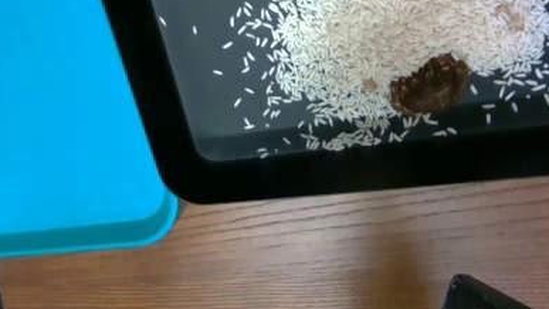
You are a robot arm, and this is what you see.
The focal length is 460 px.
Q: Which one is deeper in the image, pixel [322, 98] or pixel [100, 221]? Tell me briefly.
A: It's pixel [100, 221].
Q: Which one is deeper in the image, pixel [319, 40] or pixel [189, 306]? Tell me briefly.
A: It's pixel [189, 306].
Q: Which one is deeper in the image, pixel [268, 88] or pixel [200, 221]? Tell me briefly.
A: It's pixel [200, 221].
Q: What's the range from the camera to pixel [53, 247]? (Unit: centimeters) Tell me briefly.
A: 36.6 cm.
